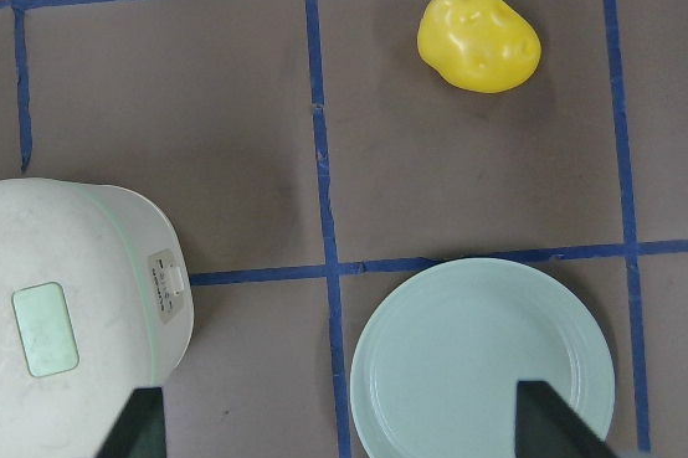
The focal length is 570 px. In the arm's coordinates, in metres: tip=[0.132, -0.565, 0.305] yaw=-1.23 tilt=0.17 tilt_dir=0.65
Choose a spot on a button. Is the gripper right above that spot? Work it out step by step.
Button: pixel (44, 329)
Where the gripper would land: (329, 283)
Error right in the image ≈ -0.144 m
Error up in the image ≈ -0.002 m
Image right, in the arm's axes = (cos(yaw), sin(yaw)) = (cos(-1.23), sin(-1.23)) = (0.334, -0.942)
Image up, in the arm's axes = (-sin(yaw), cos(yaw)) = (0.942, 0.334)
Move = error right · image right + error up · image up = -0.144 · (0.334, -0.942) + (-0.002) · (0.942, 0.334) = (-0.050, 0.135) m
Goal = tip + move = (0.132, -0.565) + (-0.050, 0.135) = (0.082, -0.430) m
Length of the move = √((-0.050)² + 0.135²) = 0.144 m
Lined up (within 0.02 m)? 0.144 ≥ 0.02, so no
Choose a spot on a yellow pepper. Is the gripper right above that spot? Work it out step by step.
Yellow pepper: pixel (479, 40)
Where the gripper would land: (329, 283)
Error right in the image ≈ 0.112 m
Error up in the image ≈ 0.181 m
Image right, in the arm's axes = (cos(yaw), sin(yaw)) = (cos(-1.23), sin(-1.23)) = (0.334, -0.942)
Image up, in the arm's axes = (-sin(yaw), cos(yaw)) = (0.942, 0.334)
Move = error right · image right + error up · image up = 0.112 · (0.334, -0.942) + 0.181 · (0.942, 0.334) = (0.208, -0.045) m
Goal = tip + move = (0.132, -0.565) + (0.208, -0.045) = (0.340, -0.610) m
Length of the move = √(0.208² + (-0.045)²) = 0.213 m
Lined up (within 0.02 m)? 0.213 ≥ 0.02, so no
